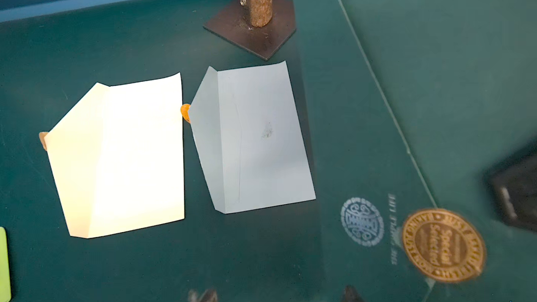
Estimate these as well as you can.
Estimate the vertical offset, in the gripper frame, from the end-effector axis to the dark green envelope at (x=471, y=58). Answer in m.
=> up by 0.075 metres
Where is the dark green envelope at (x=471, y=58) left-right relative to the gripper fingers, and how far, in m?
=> right by 0.063 metres
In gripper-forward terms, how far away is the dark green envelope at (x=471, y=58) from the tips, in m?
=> 0.025 metres
